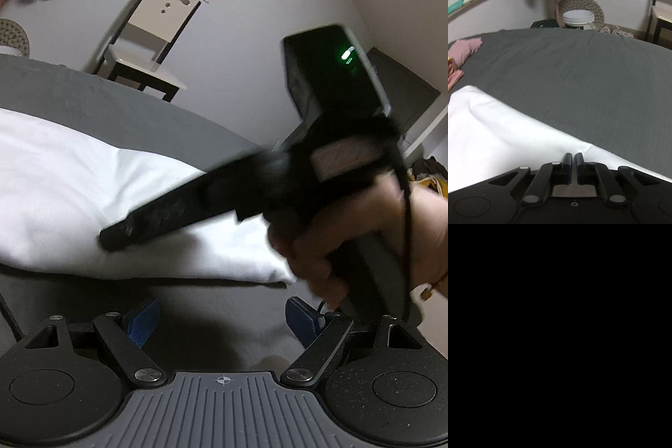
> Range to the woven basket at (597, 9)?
around 45.8 inches
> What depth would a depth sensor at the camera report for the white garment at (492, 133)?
around 6.6 inches
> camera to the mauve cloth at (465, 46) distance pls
around 14.2 inches
